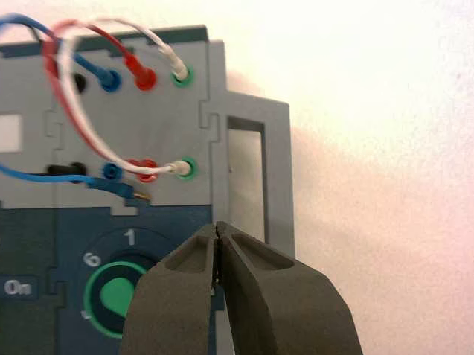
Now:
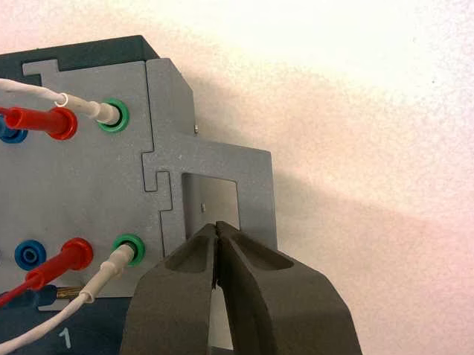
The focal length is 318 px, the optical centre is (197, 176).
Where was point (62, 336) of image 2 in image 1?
[127, 235]
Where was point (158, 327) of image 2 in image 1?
on the gripper
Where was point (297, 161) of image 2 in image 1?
[296, 132]
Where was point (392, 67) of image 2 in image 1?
[361, 72]
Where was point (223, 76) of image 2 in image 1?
[247, 72]
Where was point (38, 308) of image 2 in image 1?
[111, 213]
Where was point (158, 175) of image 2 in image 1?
[210, 116]
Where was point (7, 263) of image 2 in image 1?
[94, 175]
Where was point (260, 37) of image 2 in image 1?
[273, 49]
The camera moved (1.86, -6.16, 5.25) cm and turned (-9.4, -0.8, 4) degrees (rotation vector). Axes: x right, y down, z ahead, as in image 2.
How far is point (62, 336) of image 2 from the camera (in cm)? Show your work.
Same point in image 1: (127, 235)
Lens distortion: small
Without the rotation = (127, 235) rotated by (9.4, 0.8, -4) degrees = (135, 187)
Shift in y = 187 - 336 = -149 px
Pixels from centre = 187 - 176 = 11 px
Depth = (focal length * move down - pixels from centre * move ahead) / shift = (318 * (-6.16) - 11 * 5.25) / (-149) = (-1958.88 - 57.75) / (-149) = -2016.63 / (-149) = 13.5 cm
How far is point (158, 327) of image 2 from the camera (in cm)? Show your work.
Same point in image 1: it moves with the camera, so can't triangulate
Depth ~ 6.9 cm
